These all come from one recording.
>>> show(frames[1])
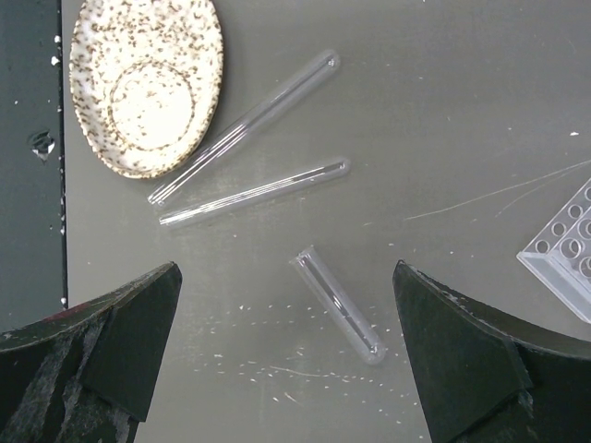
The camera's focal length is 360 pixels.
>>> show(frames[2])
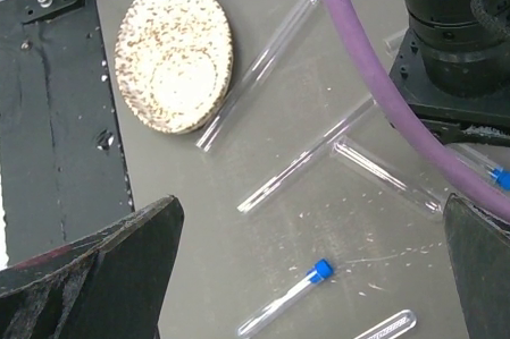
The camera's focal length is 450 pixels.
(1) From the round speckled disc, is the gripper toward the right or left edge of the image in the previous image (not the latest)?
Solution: Right.
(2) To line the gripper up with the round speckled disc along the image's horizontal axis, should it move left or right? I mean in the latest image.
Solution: Left.
